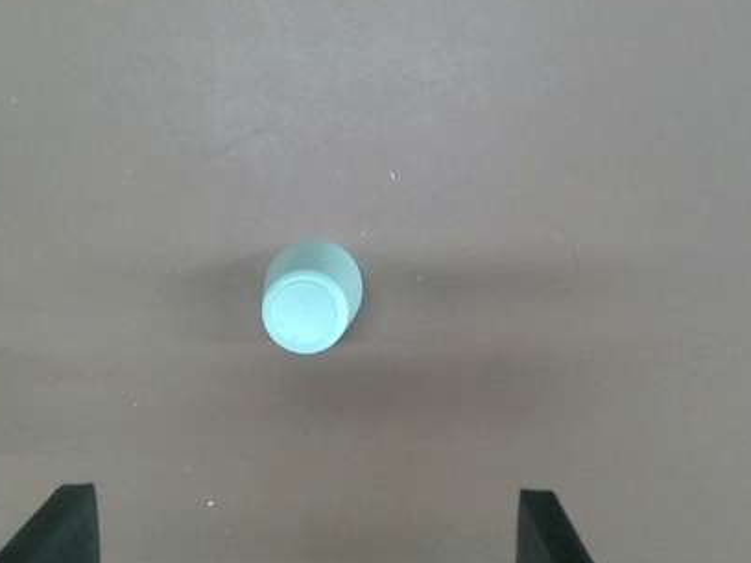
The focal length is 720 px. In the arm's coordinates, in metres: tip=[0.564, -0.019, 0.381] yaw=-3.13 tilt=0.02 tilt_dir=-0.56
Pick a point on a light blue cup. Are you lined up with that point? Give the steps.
Light blue cup: pixel (314, 279)
Going straight down, the gripper lands at: (348, 281)
Error right in the image ≈ -0.022 m
Error up in the image ≈ 0.006 m
Image right, in the arm's axes = (cos(yaw), sin(yaw)) = (cos(-3.13), sin(-3.13)) = (-1.000, -0.012)
Image up, in the arm's axes = (-sin(yaw), cos(yaw)) = (0.012, -1.000)
Move = error right × image right + error up × image up = -0.022 × (-1.000, -0.012) + 0.006 × (0.012, -1.000) = (0.022, -0.006) m
New position = tip + move = (0.564, -0.019) + (0.022, -0.006) = (0.586, -0.025) m
Length of the move = √(0.022² + (-0.006)²) = 0.023 m
Lined up (within 0.02 m)? 0.023 ≥ 0.02, so no
